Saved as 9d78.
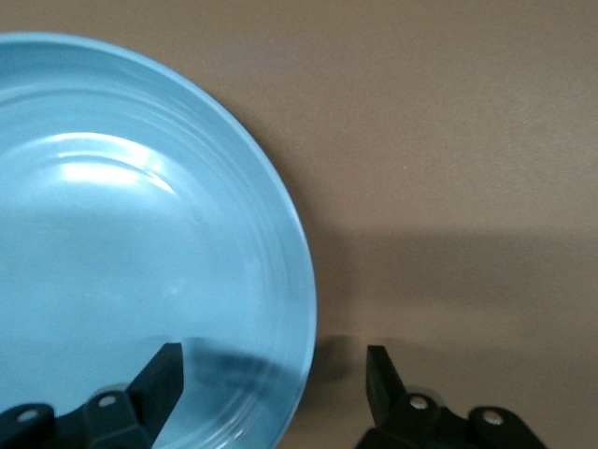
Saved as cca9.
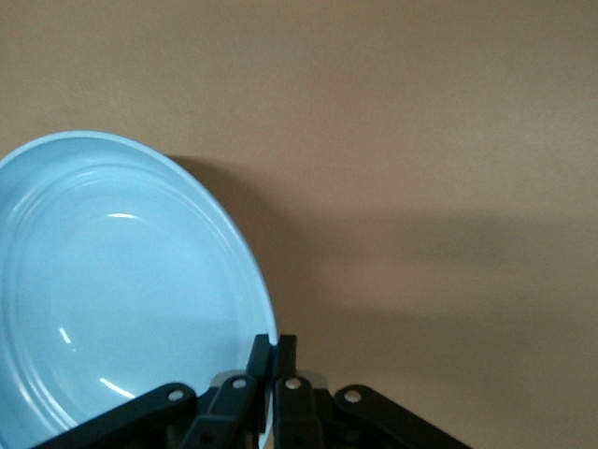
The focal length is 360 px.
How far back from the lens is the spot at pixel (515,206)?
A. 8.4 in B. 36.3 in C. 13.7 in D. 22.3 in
A. 8.4 in

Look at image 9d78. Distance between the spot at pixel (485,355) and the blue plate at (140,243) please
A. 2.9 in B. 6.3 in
B. 6.3 in

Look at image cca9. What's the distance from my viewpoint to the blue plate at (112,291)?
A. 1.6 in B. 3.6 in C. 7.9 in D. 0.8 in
C. 7.9 in

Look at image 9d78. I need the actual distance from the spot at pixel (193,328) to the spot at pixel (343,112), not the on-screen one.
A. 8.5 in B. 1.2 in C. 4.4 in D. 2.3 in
C. 4.4 in

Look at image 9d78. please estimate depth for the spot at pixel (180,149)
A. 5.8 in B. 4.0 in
A. 5.8 in

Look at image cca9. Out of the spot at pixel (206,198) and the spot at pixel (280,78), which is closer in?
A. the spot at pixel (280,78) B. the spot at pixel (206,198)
B. the spot at pixel (206,198)

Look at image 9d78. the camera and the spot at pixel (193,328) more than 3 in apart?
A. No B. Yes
B. Yes

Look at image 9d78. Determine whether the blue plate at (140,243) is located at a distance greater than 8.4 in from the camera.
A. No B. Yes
A. No

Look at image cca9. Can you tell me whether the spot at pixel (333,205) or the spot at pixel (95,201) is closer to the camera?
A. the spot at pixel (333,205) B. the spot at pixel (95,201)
B. the spot at pixel (95,201)

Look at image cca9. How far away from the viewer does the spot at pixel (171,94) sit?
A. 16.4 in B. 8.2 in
B. 8.2 in

